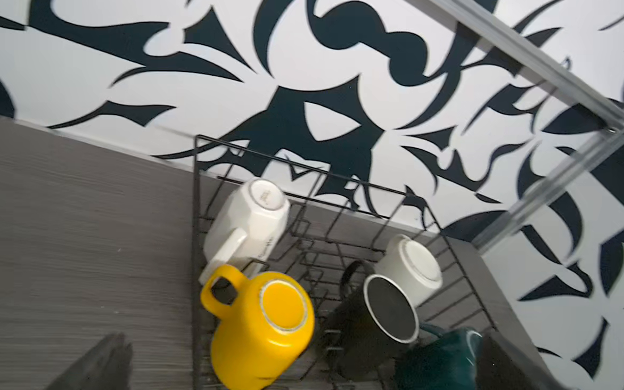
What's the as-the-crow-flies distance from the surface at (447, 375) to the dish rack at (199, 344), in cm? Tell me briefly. 30.8 cm
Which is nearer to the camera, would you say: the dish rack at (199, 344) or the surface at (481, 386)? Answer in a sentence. The nearer one is the surface at (481, 386).
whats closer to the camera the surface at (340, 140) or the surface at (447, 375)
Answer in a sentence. The surface at (447, 375) is closer.
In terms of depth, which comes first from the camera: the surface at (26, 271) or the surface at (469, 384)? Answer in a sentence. The surface at (26, 271) is the nearer one.
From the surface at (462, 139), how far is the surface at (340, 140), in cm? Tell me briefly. Just about 26.8 cm.
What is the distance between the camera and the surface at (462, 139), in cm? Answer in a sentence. Its depth is about 73.8 cm.
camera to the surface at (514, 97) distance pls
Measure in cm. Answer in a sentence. Its depth is about 68.8 cm.
